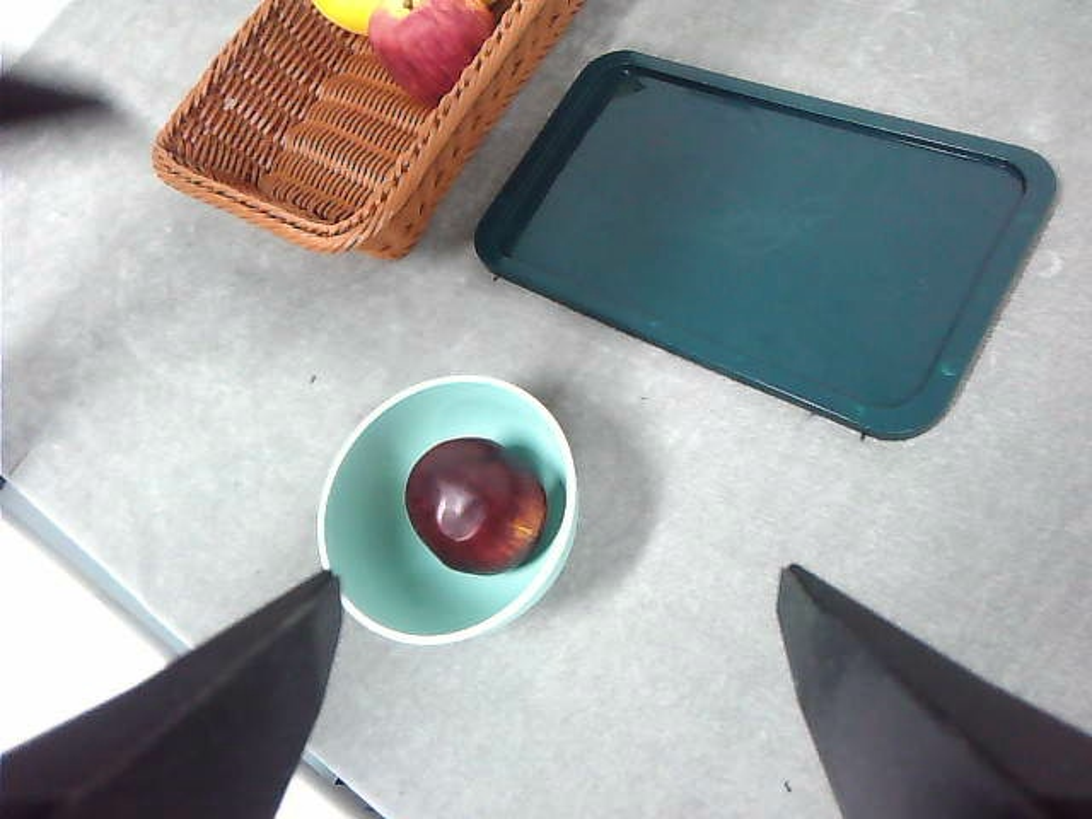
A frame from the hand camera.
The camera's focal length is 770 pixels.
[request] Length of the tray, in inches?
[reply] 10.6
